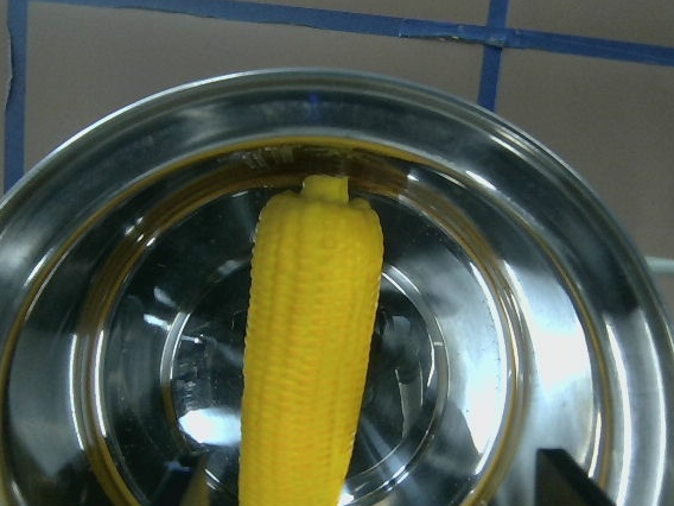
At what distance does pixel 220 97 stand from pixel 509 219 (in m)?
0.11

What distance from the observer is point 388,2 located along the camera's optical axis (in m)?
0.28

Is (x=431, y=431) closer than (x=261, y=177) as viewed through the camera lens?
No

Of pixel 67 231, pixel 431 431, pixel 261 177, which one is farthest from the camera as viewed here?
pixel 431 431

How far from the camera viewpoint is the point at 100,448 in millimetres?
232

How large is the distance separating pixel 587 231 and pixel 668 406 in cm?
6.3

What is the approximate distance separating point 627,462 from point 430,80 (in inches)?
7.73

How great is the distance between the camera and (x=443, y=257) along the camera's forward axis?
0.807ft

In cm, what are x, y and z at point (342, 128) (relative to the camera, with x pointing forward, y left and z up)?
(17.6, -0.2, 4.0)

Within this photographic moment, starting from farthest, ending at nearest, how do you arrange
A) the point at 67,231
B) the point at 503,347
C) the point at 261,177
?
1. the point at 503,347
2. the point at 261,177
3. the point at 67,231

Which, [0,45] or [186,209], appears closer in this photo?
[186,209]

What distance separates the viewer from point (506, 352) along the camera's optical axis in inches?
9.54

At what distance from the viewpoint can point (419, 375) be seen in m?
0.27

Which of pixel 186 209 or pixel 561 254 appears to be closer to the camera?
pixel 561 254

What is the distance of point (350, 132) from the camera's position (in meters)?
0.18

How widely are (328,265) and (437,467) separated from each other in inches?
4.81

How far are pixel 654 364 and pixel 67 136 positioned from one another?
269mm

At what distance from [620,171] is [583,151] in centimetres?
2.4

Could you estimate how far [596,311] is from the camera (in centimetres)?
18.3

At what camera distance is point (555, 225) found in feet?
0.59

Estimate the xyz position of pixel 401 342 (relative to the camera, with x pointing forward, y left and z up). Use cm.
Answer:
(26.7, -3.1, -4.4)

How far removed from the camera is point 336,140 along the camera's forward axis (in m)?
0.18

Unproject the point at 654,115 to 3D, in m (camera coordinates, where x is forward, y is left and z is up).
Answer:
(0.297, -0.171, 0.074)
